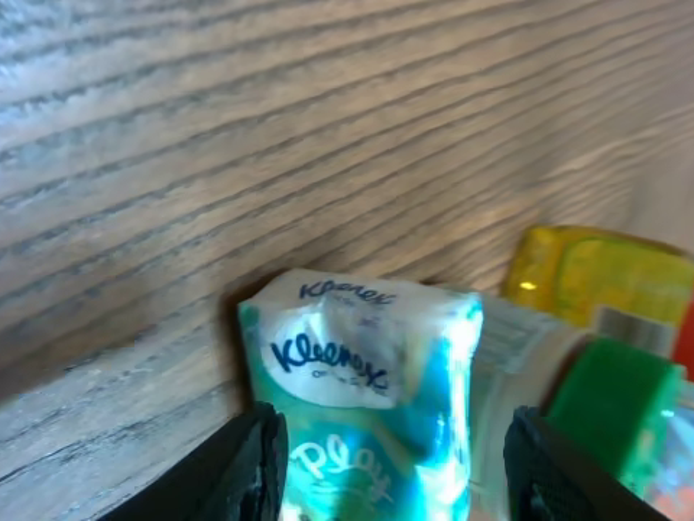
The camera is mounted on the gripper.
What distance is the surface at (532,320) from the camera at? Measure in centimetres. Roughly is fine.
14
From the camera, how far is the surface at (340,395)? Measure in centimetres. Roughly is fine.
10
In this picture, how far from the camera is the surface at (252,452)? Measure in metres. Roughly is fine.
0.08
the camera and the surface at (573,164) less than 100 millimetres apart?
no
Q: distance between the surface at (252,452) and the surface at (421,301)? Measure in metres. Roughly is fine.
0.04
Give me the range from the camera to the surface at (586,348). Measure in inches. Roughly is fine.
5
